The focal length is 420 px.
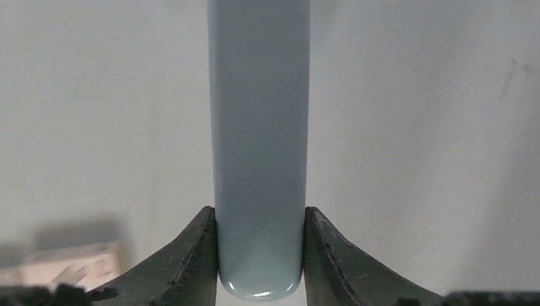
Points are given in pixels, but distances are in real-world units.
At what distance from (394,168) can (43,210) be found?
21.7 centimetres

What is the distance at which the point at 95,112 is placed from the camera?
237 mm

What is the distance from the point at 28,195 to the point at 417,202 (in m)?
0.241

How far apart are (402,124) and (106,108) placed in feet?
0.576

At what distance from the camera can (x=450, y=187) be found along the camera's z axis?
270mm

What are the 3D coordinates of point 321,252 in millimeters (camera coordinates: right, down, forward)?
(12, 24, 101)

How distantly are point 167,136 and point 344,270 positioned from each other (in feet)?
0.582

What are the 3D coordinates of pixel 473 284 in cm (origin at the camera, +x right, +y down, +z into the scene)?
(14.2, 9.1, 29.0)

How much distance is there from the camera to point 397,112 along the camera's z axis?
0.254 metres

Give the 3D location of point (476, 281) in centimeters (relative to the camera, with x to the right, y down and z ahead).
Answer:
(14.4, 8.9, 28.9)

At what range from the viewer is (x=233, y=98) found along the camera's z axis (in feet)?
0.383

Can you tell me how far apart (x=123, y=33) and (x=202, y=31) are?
0.043 metres

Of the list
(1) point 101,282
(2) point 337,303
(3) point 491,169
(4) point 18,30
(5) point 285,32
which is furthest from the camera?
(3) point 491,169

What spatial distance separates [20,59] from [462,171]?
0.270 meters

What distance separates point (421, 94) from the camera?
0.829ft

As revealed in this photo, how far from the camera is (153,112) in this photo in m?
0.240

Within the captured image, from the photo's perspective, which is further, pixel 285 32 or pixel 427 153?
pixel 427 153

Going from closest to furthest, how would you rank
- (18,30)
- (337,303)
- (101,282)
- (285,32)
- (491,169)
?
(337,303)
(285,32)
(18,30)
(101,282)
(491,169)

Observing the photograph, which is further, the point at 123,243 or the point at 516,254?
the point at 516,254

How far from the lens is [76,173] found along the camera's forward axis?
0.801ft

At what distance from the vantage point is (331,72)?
9.61 inches

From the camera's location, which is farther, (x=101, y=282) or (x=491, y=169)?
(x=491, y=169)

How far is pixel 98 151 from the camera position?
0.794ft
